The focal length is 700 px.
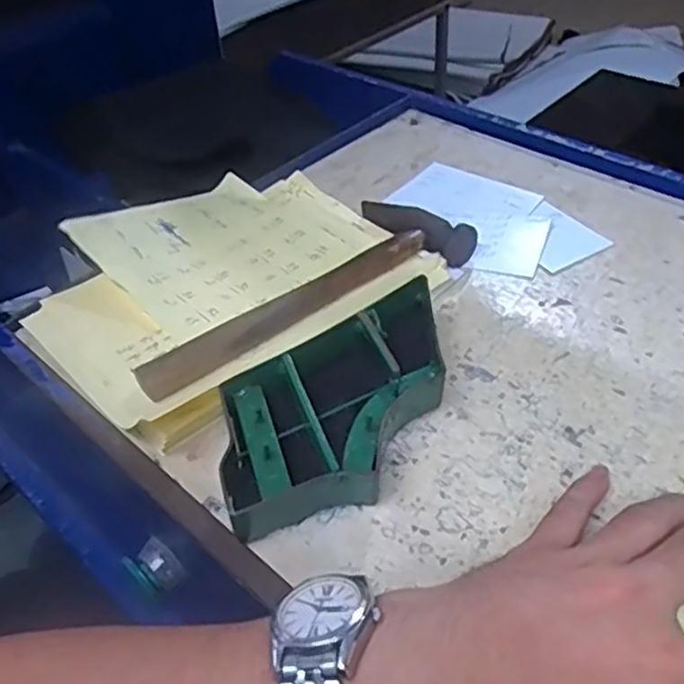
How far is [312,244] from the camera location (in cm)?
51.4

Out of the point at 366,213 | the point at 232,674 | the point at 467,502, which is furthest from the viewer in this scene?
the point at 366,213

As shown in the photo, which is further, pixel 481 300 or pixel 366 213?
pixel 366 213

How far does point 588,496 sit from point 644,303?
0.587 ft

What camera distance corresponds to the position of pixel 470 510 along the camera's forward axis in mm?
354

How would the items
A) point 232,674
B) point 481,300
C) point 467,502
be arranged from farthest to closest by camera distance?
point 481,300
point 467,502
point 232,674

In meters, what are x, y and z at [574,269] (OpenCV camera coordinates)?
(0.163, -0.051, 0.487)

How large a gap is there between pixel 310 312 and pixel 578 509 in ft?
0.68

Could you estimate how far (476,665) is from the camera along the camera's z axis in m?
0.24

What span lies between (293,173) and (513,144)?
0.20 metres

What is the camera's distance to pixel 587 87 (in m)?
1.93

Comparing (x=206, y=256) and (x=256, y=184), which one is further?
(x=256, y=184)

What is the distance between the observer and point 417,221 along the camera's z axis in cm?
50.7

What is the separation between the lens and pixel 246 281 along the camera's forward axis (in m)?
0.48

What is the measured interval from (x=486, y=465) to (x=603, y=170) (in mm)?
330

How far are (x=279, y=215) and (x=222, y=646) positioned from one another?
35.2 centimetres

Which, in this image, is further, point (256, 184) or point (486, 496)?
point (256, 184)

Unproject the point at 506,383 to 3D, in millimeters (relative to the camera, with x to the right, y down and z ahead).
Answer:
(98, 24, 415)

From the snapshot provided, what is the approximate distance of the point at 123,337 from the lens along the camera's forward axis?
1.440ft

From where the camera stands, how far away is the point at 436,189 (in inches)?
22.62

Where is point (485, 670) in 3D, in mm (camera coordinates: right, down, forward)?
(49, 112, 242)

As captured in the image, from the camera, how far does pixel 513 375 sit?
0.42m

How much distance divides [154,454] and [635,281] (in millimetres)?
332
